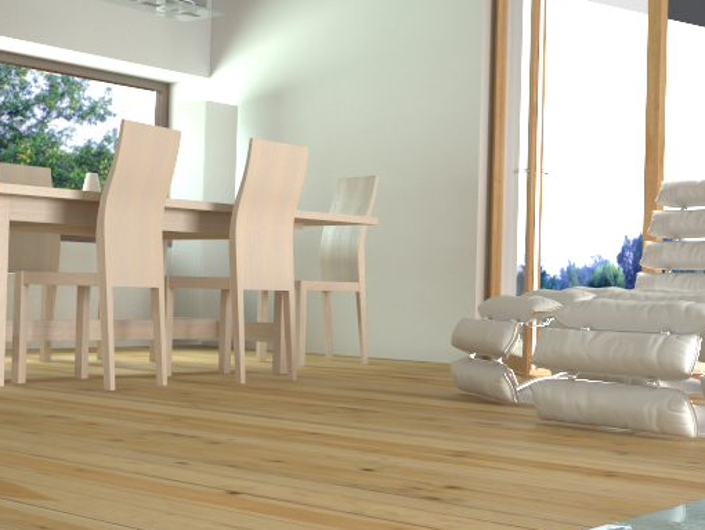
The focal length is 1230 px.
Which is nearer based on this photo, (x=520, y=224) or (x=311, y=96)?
(x=520, y=224)

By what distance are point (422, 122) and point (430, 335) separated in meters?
1.23

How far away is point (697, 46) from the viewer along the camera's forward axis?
617cm

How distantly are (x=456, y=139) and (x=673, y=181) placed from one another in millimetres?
1456

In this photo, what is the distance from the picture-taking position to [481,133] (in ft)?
22.4

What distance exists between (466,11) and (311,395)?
10.1ft

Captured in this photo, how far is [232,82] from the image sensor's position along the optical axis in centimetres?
808

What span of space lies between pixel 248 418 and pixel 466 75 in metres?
3.62

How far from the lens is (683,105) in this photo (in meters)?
6.20

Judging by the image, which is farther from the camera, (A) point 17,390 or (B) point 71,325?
(B) point 71,325

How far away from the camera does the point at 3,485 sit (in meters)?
2.42

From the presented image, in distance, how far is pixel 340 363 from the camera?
21.7 ft

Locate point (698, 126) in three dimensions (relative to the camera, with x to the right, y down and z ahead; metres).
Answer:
(1.74, -0.69, 6.15)

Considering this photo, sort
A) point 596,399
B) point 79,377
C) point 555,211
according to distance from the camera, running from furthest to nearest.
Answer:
point 555,211 → point 79,377 → point 596,399

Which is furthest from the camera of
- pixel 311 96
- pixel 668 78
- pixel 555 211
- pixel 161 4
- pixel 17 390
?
pixel 555 211

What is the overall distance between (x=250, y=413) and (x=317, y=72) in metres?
4.05

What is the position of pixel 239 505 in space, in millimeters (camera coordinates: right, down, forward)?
(-209, 445, 2267)

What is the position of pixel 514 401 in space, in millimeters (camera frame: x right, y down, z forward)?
(579, 488, 4369)

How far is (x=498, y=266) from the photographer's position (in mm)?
6703

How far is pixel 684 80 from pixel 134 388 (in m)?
3.25

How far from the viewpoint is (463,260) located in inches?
270

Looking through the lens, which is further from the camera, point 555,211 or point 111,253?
point 555,211

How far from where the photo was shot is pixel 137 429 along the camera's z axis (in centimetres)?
339
